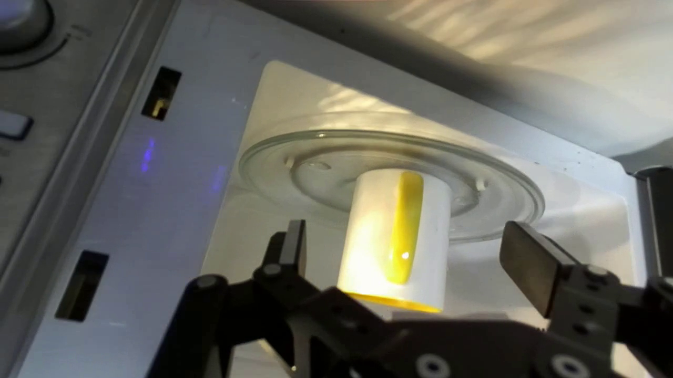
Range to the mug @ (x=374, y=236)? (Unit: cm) 26.6 cm
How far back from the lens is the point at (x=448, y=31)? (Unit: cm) 21.1 cm
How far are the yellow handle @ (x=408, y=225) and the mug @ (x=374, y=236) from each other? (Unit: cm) 2.6 cm
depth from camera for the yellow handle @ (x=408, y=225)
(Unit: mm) 263 mm
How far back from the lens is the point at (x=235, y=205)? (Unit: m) 0.428 m
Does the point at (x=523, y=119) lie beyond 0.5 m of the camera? no
